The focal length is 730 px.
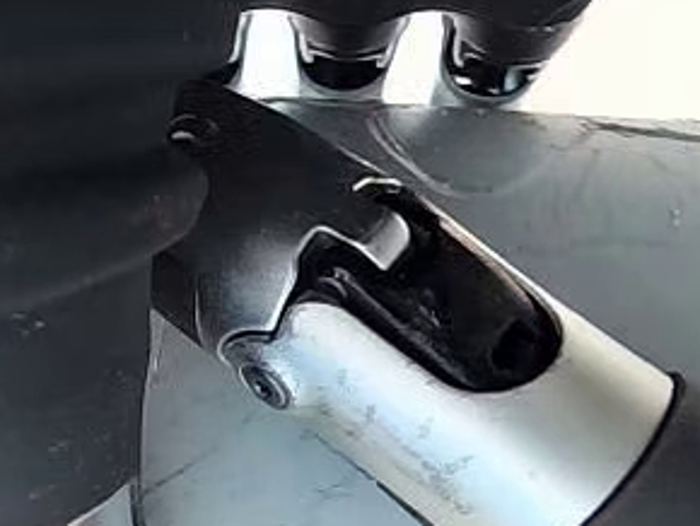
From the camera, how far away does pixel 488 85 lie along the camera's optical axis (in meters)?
0.13

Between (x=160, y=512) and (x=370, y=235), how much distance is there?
0.130 ft

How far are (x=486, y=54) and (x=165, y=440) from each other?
0.07 meters

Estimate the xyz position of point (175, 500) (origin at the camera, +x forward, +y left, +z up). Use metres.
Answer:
(0.079, 0.020, -0.027)

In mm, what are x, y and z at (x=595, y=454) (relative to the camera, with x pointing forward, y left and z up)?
(70, -22, -18)

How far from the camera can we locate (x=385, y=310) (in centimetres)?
6.8

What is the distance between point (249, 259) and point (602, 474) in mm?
39

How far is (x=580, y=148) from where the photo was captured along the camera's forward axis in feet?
0.37

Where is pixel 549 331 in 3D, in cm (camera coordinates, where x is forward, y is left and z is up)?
(7.1, -1.8, -0.7)

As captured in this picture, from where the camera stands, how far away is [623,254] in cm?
10.8

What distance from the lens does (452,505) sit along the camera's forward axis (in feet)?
0.22

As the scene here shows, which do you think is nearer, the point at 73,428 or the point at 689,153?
the point at 73,428

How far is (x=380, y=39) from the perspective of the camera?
0.11m

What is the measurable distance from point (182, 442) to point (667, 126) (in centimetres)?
8.4

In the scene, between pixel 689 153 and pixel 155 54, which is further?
pixel 689 153

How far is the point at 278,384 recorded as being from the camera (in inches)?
2.75

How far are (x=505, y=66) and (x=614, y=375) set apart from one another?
0.198 ft

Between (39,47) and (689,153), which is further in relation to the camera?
(689,153)

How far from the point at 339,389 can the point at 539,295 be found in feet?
0.07

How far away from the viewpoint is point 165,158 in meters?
0.06

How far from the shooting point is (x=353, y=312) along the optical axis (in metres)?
0.07
